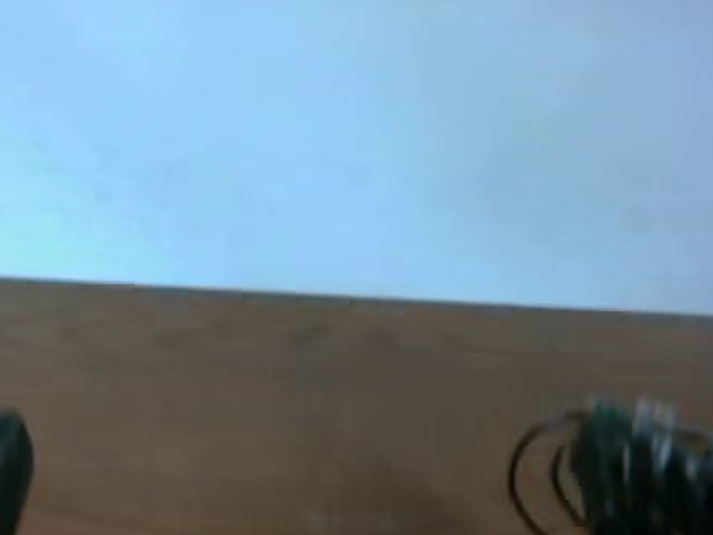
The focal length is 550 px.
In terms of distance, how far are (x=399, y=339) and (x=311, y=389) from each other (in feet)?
0.423

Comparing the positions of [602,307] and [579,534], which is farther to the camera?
[602,307]

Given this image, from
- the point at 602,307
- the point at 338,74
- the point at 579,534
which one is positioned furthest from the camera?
the point at 602,307

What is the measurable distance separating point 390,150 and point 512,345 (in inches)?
9.68

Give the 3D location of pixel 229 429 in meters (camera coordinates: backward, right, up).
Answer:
(-0.454, -0.108, -0.138)

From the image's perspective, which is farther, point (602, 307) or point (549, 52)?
point (602, 307)

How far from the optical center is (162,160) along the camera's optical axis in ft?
1.856

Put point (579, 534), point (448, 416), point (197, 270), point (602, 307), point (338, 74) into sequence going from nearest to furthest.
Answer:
point (579, 534), point (448, 416), point (338, 74), point (197, 270), point (602, 307)

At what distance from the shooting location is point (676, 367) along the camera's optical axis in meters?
0.608

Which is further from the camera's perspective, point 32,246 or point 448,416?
point 32,246

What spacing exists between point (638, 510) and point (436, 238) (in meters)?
0.554

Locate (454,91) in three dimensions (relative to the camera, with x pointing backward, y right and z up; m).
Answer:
(-0.562, 0.097, 0.177)

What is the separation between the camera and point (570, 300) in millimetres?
688

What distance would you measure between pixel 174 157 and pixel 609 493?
55.1cm

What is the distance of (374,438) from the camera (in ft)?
1.535

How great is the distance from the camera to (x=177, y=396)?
0.482 m

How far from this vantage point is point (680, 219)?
0.649 metres

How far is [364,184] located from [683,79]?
12.96 inches

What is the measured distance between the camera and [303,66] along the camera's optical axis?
53.7 cm

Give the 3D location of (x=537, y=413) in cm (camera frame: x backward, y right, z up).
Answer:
(-52.1, 16.3, -13.3)

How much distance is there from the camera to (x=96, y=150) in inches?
21.79

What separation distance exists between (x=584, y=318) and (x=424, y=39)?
14.62 inches

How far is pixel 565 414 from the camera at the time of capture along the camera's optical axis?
523 millimetres
